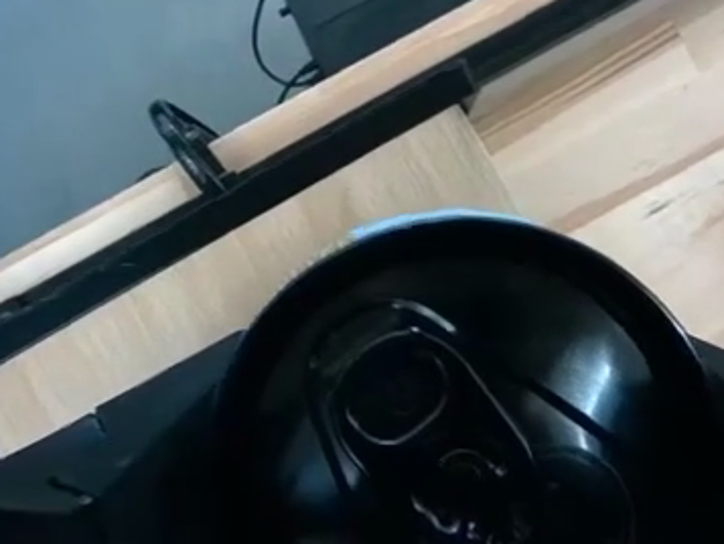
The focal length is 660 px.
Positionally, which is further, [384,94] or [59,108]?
[59,108]

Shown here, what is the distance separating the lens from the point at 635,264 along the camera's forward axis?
14.15 inches

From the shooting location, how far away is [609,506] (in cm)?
8.4

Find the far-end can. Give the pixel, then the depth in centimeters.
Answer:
[461,409], 8.6 centimeters

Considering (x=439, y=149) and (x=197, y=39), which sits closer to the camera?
(x=439, y=149)

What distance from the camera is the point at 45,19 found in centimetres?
127.5

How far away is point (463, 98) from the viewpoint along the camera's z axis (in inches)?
8.01

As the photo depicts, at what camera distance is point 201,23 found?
4.118 feet

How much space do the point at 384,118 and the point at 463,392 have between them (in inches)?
5.80

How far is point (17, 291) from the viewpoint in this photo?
0.369 meters

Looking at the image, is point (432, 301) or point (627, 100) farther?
point (627, 100)

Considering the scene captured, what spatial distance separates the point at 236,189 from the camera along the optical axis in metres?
0.222

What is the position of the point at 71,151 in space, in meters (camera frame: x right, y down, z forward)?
(-0.554, -0.232, 1.279)

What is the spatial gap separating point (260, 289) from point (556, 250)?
0.149m

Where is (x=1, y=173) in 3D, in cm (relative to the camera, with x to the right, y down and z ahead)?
(-69.2, -19.0, 128.9)

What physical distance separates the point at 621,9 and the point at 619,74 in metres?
0.036

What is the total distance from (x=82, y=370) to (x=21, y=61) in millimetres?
1268

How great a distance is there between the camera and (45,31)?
1275mm
